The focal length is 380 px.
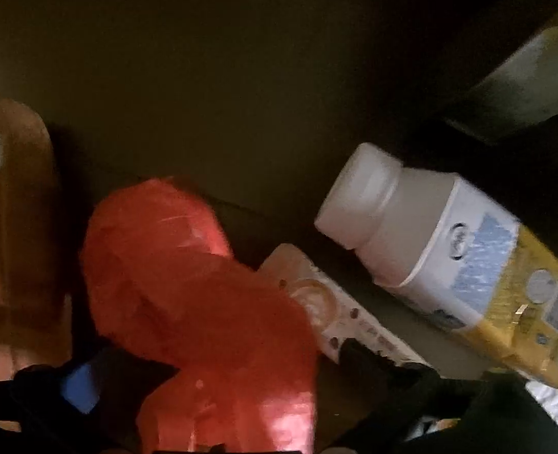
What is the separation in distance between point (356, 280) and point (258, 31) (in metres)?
0.124

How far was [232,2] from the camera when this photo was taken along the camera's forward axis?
0.169 meters

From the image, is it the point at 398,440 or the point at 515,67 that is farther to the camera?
the point at 515,67

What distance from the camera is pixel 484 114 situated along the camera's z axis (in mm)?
131

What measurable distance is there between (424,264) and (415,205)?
0.020 metres

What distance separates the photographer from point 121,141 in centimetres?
16.8

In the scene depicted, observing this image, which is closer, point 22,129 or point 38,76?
point 22,129

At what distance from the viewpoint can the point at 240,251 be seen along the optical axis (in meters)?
0.165

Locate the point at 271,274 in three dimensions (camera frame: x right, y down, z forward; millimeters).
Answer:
(-3, 20, 161)

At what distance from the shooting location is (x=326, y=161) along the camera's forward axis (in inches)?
6.53

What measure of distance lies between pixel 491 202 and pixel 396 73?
0.256 ft

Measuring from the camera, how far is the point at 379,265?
0.128 metres

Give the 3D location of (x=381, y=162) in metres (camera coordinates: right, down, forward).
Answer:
(0.036, -0.022, 0.128)

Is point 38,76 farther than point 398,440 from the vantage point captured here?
Yes

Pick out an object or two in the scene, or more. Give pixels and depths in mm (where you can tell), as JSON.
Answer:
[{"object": "small printed packet", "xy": [334, 312], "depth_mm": 157}, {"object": "crumpled red plastic bag", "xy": [191, 270]}]

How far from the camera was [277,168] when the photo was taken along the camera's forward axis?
166 millimetres

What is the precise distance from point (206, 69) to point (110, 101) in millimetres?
50

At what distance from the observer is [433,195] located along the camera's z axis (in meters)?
0.123
